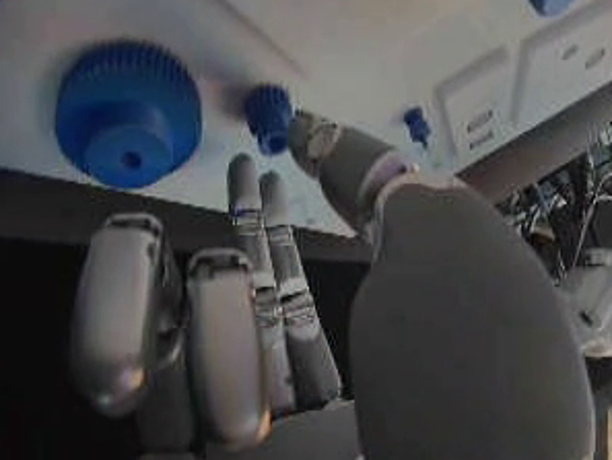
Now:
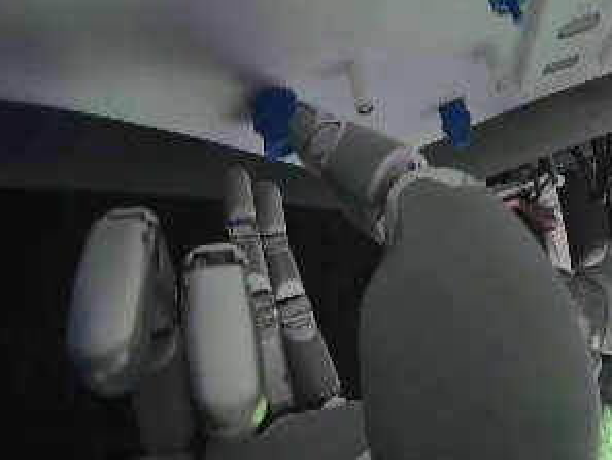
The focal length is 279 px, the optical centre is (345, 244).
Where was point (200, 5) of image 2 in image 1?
[272, 162]
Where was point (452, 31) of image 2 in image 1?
[399, 146]
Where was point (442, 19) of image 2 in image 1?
[391, 143]
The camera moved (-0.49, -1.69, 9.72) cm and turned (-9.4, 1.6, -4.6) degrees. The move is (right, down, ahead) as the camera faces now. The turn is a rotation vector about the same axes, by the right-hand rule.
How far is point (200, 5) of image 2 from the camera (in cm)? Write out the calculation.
Match in image 1: (272, 162)
Lens distortion: too large to triangulate
Estimated depth ≈ 6.3 cm
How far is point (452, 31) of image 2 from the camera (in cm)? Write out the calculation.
Match in image 1: (399, 146)
Lens distortion: too large to triangulate
Estimated depth ≈ 10.7 cm
